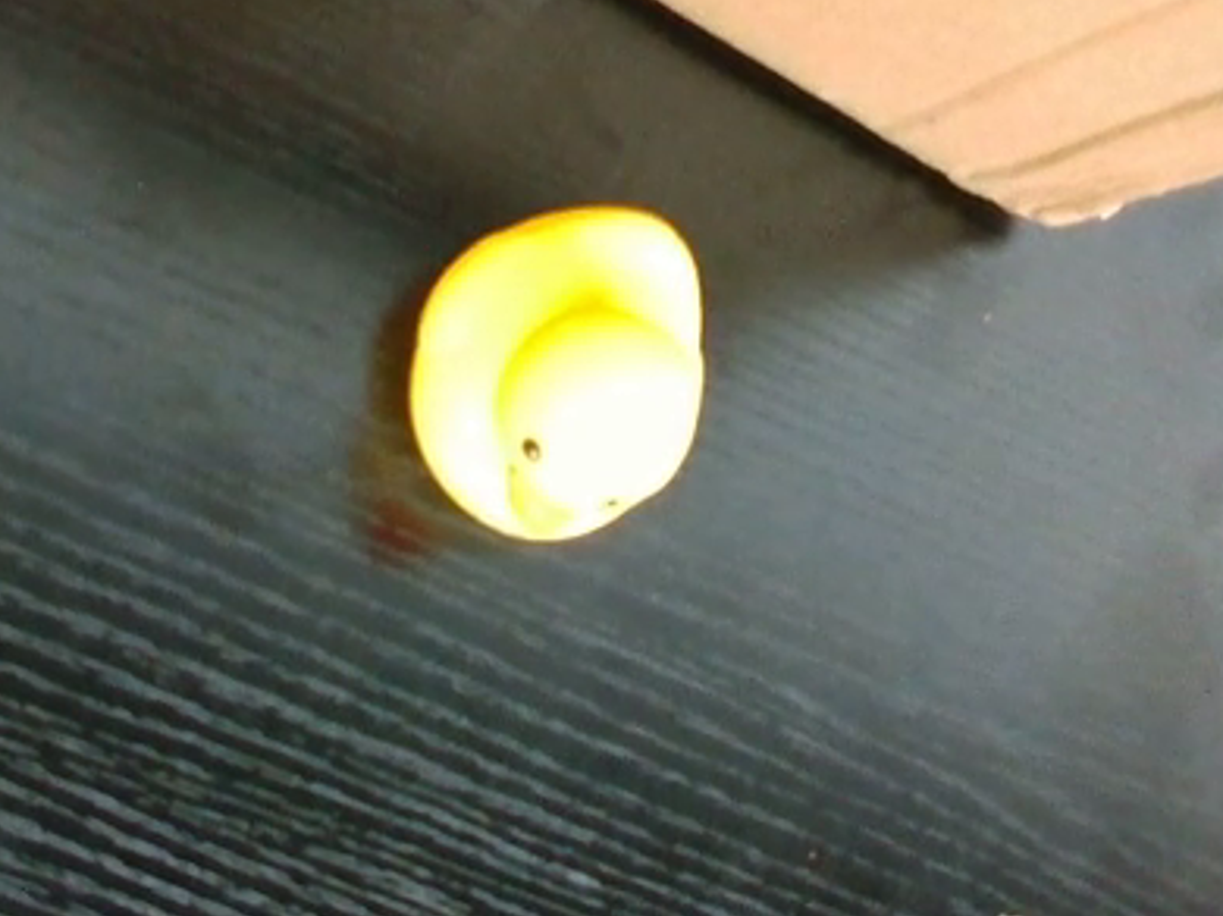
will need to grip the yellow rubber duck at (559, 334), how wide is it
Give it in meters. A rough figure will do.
I'd estimate 0.04 m.
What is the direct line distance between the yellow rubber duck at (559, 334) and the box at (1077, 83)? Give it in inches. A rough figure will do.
4 in or so.
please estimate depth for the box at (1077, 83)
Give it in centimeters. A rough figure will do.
The depth is 29 cm.
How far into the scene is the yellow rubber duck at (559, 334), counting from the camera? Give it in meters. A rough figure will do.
About 0.27 m from the camera.
